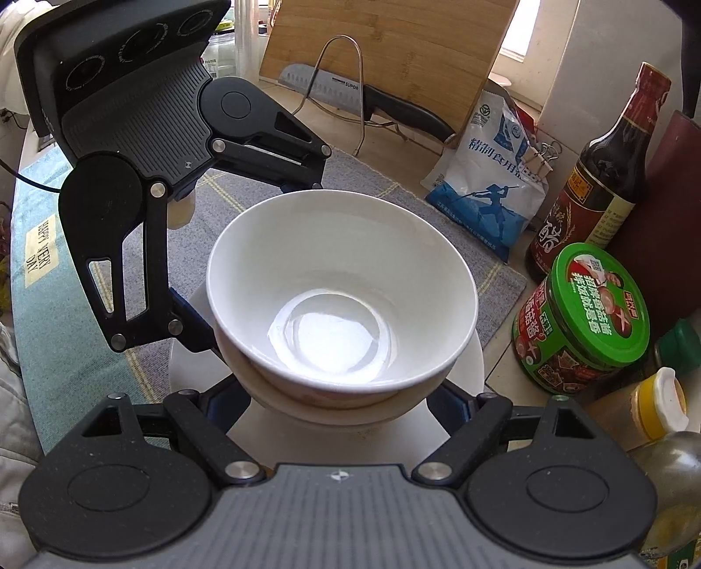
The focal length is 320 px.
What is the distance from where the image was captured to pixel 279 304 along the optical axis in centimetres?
14.1

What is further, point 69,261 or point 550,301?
point 69,261

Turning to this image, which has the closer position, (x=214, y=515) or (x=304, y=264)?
(x=214, y=515)

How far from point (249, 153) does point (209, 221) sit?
0.162 metres

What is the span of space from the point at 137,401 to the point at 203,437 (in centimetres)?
16.9

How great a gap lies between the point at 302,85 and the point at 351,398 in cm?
46.8

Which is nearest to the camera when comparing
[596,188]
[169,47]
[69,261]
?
[169,47]

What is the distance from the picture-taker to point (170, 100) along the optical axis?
12.2 centimetres

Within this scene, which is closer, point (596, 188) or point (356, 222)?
point (356, 222)

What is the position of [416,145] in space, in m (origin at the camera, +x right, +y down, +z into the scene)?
(0.113, -0.226, 0.427)

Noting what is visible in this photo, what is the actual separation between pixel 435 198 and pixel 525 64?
0.912 feet

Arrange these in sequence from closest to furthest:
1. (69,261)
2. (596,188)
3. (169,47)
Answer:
(169,47) → (596,188) → (69,261)

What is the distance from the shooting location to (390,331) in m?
0.140

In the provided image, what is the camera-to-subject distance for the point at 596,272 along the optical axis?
190 millimetres

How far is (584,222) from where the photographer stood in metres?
0.212

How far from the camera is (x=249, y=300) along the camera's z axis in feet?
0.418

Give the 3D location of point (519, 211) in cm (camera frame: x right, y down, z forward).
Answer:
(17.5, -8.7, 27.4)

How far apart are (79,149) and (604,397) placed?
34.9 cm

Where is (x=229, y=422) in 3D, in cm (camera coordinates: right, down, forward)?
(-4.0, 4.5, 10.9)

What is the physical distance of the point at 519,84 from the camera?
0.343 meters

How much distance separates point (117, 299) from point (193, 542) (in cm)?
11.3

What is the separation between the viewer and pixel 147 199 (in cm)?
12.2

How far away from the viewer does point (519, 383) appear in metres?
0.222
